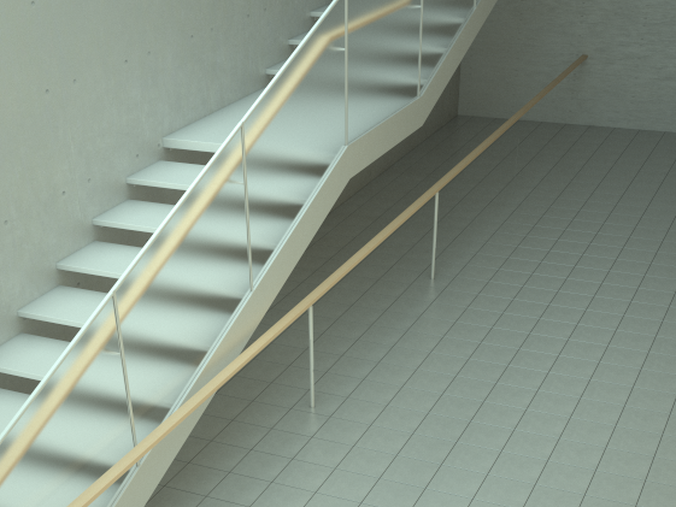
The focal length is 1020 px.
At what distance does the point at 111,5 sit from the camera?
7778mm

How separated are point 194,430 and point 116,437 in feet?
6.32

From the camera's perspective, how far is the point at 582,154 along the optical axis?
44.8 feet

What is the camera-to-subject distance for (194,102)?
893 cm

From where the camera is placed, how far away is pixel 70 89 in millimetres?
7410

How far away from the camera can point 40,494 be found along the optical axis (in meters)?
4.88

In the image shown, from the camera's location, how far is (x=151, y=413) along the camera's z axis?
578cm

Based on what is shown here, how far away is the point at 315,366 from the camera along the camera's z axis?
27.3 feet

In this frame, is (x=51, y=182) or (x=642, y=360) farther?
(x=642, y=360)

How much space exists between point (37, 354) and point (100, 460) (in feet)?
5.30

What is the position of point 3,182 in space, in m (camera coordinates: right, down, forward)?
(-2.13, -0.43, 6.82)

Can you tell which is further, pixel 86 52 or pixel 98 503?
pixel 86 52

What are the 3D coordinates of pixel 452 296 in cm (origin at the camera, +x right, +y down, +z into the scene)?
(103, 41, 959)

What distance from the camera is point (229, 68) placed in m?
9.41

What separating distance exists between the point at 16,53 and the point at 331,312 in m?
3.55

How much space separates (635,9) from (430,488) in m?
9.35

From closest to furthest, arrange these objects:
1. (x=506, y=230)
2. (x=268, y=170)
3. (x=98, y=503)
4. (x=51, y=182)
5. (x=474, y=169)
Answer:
(x=98, y=503)
(x=268, y=170)
(x=51, y=182)
(x=506, y=230)
(x=474, y=169)

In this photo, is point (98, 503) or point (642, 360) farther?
point (642, 360)

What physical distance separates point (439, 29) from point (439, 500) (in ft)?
14.7

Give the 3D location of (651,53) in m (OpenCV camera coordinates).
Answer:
(3.92, -2.36, 14.37)

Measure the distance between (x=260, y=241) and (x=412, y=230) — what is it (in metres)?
4.58

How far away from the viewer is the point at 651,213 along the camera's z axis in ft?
38.0

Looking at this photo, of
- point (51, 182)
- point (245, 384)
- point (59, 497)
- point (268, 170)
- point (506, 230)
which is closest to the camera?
point (59, 497)
